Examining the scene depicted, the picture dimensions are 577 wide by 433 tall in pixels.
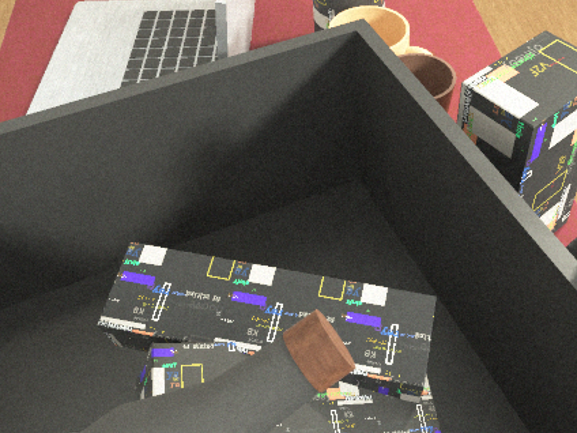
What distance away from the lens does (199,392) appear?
0.30 meters

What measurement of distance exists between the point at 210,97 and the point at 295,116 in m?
0.08

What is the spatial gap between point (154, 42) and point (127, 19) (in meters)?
0.06

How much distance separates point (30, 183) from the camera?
508 millimetres

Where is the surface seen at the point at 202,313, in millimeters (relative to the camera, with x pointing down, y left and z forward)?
(53, 47, 390)

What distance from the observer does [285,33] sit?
811mm

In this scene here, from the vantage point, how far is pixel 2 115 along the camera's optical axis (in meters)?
0.75

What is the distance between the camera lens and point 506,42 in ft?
7.08

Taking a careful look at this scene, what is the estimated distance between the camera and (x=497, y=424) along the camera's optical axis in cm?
48.4

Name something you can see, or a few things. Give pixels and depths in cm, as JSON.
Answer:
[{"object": "box", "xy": [538, 119], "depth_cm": 43.5}]

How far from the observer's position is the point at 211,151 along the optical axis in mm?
551

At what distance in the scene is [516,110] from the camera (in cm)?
44.2

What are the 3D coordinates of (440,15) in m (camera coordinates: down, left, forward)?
(-0.245, -0.184, 0.813)
